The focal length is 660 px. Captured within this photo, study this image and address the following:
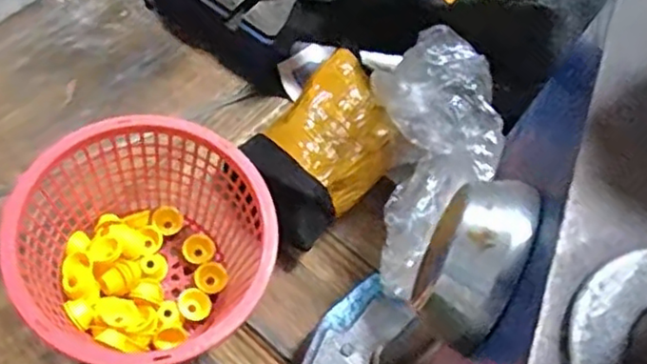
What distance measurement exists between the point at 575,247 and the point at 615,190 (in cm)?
2.1

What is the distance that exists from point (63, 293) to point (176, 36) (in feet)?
0.928

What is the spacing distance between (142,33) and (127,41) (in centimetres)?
1.7

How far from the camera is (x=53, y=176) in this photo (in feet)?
1.454

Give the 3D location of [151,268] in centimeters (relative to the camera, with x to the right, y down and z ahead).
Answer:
(-13.1, 6.6, 49.1)

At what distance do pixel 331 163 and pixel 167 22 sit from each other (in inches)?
9.61

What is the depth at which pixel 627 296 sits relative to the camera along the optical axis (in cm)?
14.4

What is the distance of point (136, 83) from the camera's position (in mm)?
593

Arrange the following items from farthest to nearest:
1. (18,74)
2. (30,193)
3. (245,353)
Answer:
(18,74) > (245,353) > (30,193)

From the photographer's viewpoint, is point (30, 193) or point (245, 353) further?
point (245, 353)

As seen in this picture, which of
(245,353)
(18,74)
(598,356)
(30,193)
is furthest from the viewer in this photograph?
(18,74)

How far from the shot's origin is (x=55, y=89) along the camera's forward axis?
1.846 ft

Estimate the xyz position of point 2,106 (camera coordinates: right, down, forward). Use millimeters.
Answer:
(-281, -66, 549)

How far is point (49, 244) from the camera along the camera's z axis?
0.448m

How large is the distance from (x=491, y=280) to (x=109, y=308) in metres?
0.364

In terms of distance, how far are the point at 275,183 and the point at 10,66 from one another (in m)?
0.274

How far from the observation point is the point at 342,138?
510 millimetres

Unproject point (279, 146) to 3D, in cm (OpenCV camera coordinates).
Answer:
(-3.5, -2.7, 50.5)

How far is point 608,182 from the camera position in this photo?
0.161 m

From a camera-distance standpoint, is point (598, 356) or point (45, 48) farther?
point (45, 48)

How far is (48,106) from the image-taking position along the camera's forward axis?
1.821 ft

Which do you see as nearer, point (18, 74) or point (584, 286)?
point (584, 286)

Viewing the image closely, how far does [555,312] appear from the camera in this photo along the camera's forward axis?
0.143 metres
